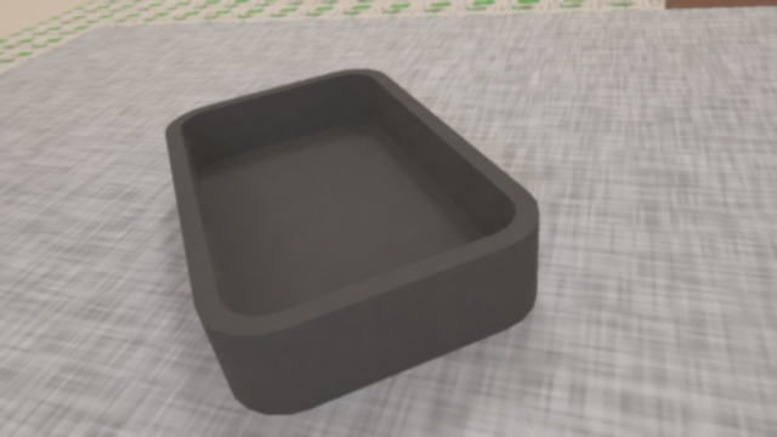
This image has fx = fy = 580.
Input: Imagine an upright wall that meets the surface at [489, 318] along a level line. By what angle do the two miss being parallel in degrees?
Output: 0
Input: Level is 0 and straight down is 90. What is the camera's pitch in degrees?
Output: 35
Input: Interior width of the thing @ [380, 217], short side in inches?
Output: 4.6
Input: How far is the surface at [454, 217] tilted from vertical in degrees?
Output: 90
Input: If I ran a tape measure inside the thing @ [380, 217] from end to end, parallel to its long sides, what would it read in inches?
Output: 7.6
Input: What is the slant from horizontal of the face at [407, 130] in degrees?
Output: 90
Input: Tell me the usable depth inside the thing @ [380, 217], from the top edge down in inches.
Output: 1.3
